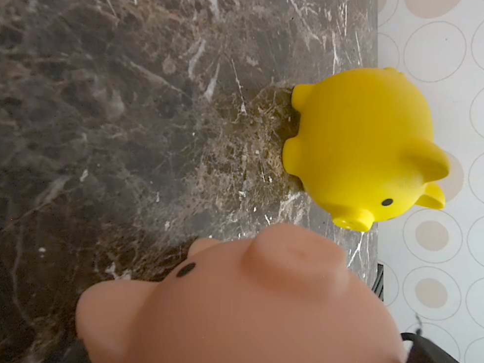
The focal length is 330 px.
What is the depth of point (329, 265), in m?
0.099
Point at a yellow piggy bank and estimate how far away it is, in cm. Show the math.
Location: (369, 164)
Edges: (339, 74), (382, 220)
Apparent size = √((382 − 339)² + (220 − 74)²) = 152 px
Actual size ≈ 10.6 cm
Distance = focal length × actual size ÷ apparent size = 330 × 10.6 ÷ 152 = 23.0 cm
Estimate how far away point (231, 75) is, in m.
0.197
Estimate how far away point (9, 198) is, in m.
0.097
